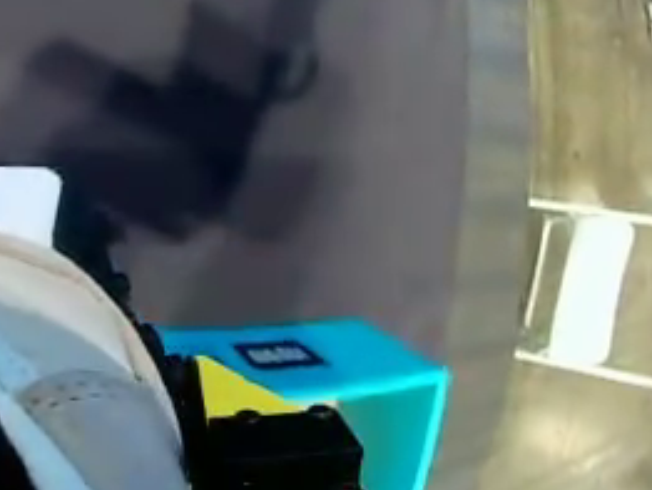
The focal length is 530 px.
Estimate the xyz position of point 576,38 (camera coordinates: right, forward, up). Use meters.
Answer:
(1.033, 1.790, 0.719)

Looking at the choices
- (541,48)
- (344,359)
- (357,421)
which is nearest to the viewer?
(344,359)

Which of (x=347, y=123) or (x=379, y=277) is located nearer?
(x=347, y=123)

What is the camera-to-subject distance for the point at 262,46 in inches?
16.39

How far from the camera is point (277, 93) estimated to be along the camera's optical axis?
16.87 inches

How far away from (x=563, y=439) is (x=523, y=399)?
1.715 feet

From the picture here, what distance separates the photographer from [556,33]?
1724 millimetres

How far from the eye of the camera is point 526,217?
59.7cm

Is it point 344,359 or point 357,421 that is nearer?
point 344,359

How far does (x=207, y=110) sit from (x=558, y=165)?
1688mm

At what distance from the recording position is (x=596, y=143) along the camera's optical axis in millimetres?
1899

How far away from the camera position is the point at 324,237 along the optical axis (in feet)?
1.538

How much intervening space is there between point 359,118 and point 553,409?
6.730ft

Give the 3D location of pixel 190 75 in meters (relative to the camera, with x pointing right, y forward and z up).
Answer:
(-0.105, 0.392, 0.134)

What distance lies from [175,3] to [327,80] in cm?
14.8

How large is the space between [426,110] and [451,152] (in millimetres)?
52

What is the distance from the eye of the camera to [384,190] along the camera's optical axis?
1.613 ft

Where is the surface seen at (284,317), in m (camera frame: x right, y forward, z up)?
(-0.034, 0.463, -0.063)

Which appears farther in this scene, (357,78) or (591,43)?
(591,43)

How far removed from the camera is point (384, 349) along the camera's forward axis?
16.29 inches

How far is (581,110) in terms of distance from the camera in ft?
6.003

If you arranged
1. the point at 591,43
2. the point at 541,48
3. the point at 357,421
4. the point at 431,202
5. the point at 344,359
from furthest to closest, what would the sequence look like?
the point at 591,43 → the point at 541,48 → the point at 431,202 → the point at 357,421 → the point at 344,359

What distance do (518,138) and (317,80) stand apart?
0.882 feet
